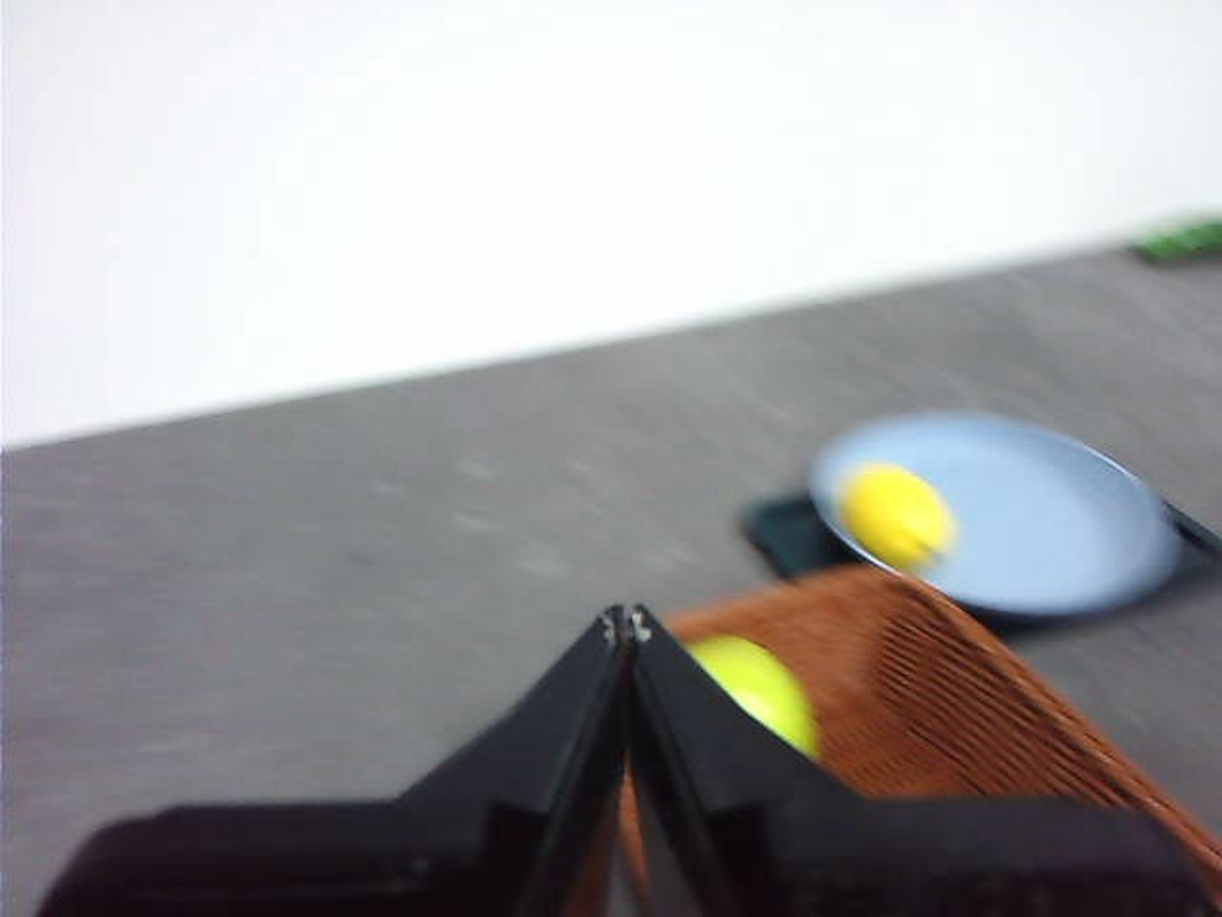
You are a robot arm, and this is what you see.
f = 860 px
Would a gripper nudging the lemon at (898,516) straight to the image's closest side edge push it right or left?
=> right
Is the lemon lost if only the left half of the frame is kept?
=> yes
